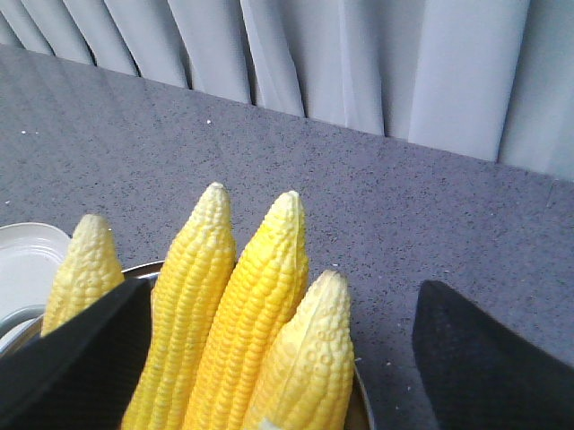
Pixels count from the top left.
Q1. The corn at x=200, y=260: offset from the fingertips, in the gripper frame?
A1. Left by 46mm, down by 47mm and forward by 116mm.

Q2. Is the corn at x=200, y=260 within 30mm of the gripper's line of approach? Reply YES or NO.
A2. NO.

